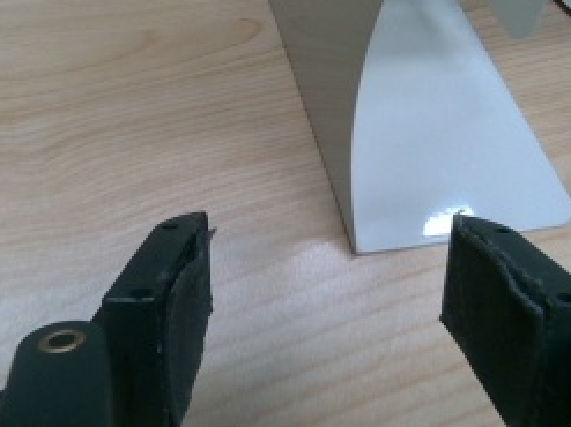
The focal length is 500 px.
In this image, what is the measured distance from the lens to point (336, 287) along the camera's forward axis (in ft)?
0.475

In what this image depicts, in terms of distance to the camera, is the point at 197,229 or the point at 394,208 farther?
the point at 394,208

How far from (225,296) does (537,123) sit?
0.141 meters

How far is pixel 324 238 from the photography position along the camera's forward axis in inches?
6.02

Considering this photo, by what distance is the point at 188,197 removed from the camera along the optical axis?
6.02 inches

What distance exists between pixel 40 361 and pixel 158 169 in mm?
100

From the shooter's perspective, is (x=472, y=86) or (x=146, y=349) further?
(x=472, y=86)

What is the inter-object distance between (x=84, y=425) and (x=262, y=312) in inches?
3.38

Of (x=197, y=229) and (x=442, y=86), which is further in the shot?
(x=442, y=86)

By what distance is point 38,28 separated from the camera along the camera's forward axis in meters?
0.180

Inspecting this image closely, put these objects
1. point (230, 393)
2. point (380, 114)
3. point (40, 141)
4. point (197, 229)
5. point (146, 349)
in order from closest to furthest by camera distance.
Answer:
1. point (146, 349)
2. point (197, 229)
3. point (230, 393)
4. point (40, 141)
5. point (380, 114)

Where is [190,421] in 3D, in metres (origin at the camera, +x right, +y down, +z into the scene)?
(-0.023, 0.051, 0.120)

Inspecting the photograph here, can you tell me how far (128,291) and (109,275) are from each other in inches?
2.73

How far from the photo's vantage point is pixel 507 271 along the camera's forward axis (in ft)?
0.263

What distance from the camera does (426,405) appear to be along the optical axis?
5.16 inches

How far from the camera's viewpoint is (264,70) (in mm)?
187

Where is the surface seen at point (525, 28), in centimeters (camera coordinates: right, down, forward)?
(10.5, -8.1, 22.0)

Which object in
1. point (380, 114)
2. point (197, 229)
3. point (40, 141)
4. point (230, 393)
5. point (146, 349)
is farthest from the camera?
point (380, 114)

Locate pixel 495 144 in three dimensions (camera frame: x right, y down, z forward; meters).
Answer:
(0.077, -0.025, 0.185)

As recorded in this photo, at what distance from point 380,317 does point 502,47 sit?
5.63 inches

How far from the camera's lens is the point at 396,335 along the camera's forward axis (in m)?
0.140

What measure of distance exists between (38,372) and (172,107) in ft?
0.406

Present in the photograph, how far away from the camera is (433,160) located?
6.93 inches
